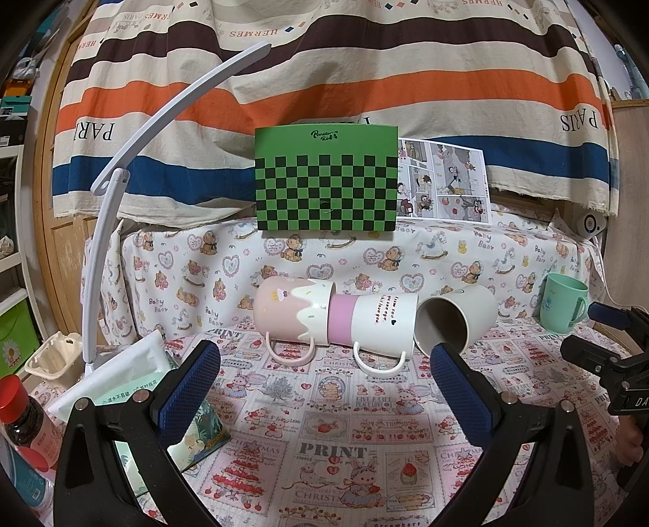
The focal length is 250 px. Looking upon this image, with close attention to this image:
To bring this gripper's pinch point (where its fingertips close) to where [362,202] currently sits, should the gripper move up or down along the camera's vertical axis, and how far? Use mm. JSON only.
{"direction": "up", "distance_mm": 114}

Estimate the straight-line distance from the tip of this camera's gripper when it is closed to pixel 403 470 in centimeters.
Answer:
12.9

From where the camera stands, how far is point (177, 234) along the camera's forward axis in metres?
0.33

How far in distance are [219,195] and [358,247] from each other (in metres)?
0.22

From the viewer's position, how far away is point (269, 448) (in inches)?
6.25

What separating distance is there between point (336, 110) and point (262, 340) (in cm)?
36.7

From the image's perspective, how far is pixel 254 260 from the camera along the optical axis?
32.3 cm

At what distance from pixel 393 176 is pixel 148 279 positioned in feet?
1.34

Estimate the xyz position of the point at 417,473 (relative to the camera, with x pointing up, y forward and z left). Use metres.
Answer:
(-0.151, 0.130, -0.070)

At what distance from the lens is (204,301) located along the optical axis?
35.8 cm

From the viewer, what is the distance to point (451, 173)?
38.6cm

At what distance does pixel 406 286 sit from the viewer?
33.8 centimetres

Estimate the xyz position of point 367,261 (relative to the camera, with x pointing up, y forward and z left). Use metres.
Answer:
(0.012, 0.324, -0.057)

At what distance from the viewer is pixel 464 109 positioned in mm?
350

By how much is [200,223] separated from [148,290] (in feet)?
0.51

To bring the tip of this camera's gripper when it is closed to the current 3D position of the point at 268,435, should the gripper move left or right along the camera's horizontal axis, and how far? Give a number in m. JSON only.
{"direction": "left", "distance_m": 0.046}

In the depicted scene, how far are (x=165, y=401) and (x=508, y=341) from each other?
39.6 centimetres

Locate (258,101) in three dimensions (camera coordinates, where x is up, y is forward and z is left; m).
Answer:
(0.253, 0.302, 0.097)

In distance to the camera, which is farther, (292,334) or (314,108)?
(314,108)

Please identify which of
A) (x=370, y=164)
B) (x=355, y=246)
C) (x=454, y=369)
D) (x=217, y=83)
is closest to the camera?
(x=454, y=369)

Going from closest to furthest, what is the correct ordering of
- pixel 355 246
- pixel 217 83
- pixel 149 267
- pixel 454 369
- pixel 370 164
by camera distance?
pixel 454 369, pixel 217 83, pixel 370 164, pixel 355 246, pixel 149 267

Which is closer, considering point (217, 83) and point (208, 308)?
point (217, 83)

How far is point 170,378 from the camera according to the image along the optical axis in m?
0.07

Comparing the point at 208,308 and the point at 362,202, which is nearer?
the point at 362,202

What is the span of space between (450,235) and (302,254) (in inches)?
7.92

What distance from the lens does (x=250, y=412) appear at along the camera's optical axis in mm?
195

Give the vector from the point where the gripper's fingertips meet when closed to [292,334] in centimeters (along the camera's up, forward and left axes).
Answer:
(-3.8, 14.7, 3.6)
